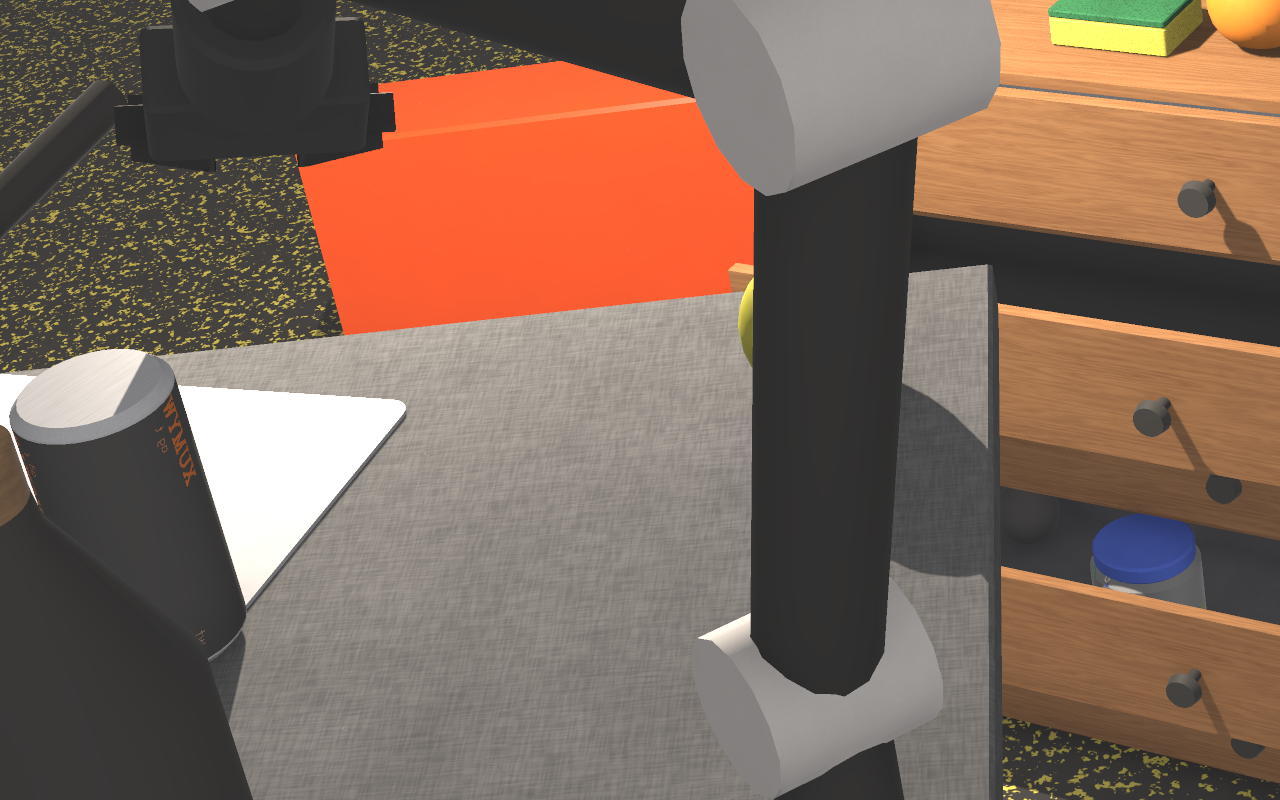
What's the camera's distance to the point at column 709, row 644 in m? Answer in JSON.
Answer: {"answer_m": 0.857}
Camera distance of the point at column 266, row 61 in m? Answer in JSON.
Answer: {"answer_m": 1.054}
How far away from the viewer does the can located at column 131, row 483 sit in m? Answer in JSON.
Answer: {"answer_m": 1.111}
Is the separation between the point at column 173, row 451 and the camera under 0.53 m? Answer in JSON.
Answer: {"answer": false}
